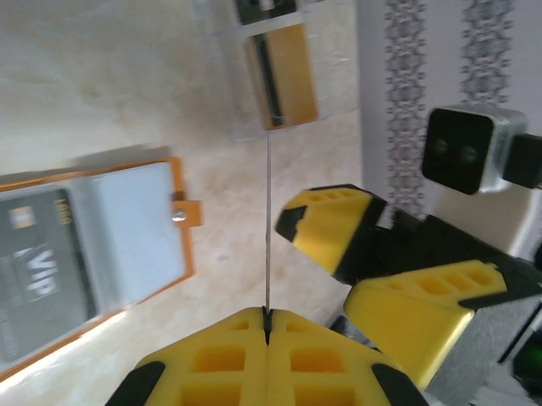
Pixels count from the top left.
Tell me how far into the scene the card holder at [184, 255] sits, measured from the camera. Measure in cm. 27.2 centimeters
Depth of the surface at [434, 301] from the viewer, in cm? 11.5 centimeters
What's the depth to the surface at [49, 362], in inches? 8.0 inches
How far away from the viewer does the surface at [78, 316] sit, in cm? 20.6 centimeters
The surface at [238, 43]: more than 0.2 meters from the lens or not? yes
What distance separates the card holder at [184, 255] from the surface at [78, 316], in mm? 88 millimeters
